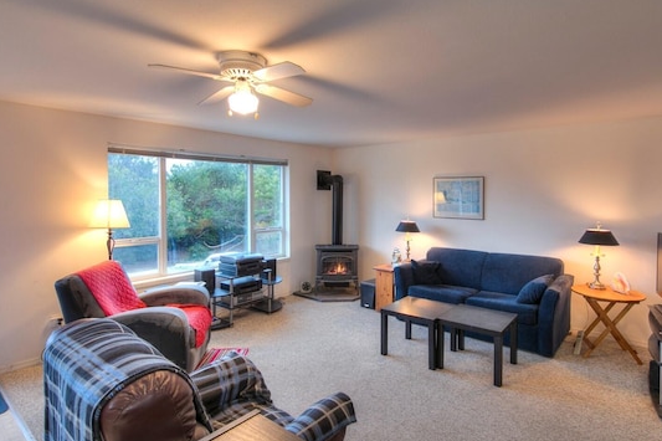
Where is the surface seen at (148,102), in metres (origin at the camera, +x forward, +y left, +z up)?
(3.38, 1.61, 1.05)

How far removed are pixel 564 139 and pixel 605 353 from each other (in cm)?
233

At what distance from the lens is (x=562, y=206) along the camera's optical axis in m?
4.19

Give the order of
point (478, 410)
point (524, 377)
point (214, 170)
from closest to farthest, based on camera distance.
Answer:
point (478, 410), point (524, 377), point (214, 170)

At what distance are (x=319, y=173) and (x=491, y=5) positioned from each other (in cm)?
467

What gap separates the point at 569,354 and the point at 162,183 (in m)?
4.74

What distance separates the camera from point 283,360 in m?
3.56

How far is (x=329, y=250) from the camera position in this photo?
585 cm

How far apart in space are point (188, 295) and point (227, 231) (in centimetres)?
166

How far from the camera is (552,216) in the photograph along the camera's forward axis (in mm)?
4262

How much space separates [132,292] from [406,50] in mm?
3053

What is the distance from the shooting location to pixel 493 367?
10.4ft

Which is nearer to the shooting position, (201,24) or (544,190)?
(201,24)

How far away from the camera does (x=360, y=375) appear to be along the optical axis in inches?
127

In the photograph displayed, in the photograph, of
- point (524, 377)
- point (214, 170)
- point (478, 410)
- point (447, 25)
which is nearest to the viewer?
point (447, 25)

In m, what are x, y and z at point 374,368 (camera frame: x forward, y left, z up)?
(3.37, -0.40, -1.34)

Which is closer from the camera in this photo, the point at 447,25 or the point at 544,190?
the point at 447,25

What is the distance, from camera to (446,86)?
2.77 meters

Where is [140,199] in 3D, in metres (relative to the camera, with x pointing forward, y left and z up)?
(4.33, 2.13, 0.24)

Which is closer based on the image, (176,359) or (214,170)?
(176,359)

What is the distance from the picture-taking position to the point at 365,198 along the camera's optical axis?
6.09 metres

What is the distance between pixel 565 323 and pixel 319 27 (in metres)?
3.90

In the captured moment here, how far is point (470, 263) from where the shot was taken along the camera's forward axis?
15.4 ft
